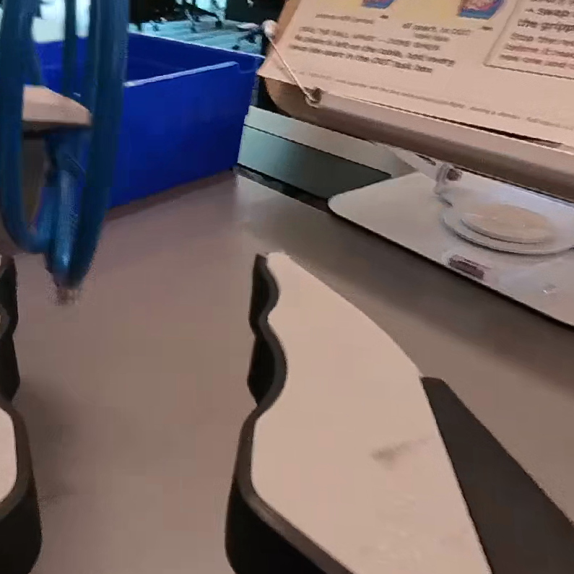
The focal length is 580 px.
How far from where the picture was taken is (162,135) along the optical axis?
1.563ft

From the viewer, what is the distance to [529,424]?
32.0cm

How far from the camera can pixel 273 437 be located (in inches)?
3.24

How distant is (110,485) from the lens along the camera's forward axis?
0.789 feet

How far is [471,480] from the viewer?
0.271 ft

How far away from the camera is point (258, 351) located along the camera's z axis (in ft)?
0.343

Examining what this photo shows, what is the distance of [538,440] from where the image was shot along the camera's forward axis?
310mm

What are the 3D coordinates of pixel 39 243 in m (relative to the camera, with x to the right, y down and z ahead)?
(-0.075, -0.013, 0.160)

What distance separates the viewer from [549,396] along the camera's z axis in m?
0.340

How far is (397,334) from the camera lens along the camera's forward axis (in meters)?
0.370
